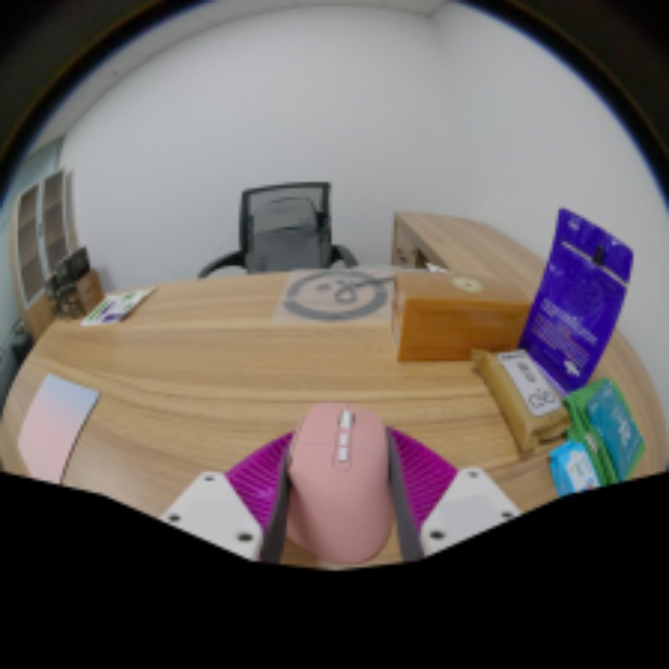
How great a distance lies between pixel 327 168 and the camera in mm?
1301

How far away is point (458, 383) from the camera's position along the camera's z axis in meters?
0.241

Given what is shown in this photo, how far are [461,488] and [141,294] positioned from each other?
63.7 centimetres

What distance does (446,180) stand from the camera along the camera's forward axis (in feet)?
4.175

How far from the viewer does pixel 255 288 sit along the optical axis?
442 millimetres

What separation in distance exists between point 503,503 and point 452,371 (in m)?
0.205

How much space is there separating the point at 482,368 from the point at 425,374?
61 millimetres

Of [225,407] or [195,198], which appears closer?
[225,407]

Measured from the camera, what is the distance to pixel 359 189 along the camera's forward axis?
136.8cm

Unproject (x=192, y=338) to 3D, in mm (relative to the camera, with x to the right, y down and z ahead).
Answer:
(-195, 7, 321)

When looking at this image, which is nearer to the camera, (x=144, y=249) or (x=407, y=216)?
(x=407, y=216)

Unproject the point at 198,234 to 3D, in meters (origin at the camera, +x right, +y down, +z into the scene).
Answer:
(-0.937, -0.685, 1.527)

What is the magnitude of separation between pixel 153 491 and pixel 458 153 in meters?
1.821

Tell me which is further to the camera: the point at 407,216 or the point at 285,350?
the point at 407,216

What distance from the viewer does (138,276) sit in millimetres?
1690

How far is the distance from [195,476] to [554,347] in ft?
1.259

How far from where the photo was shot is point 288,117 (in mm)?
1104

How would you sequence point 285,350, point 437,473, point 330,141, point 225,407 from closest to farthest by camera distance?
point 437,473 < point 225,407 < point 285,350 < point 330,141

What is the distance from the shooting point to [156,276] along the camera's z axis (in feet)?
5.554

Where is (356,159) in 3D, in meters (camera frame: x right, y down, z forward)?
(0.126, -1.004, 1.260)

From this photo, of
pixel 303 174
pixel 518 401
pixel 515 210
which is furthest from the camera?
pixel 303 174

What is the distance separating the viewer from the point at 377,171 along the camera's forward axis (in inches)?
50.93

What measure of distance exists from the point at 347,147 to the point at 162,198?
1.309 m
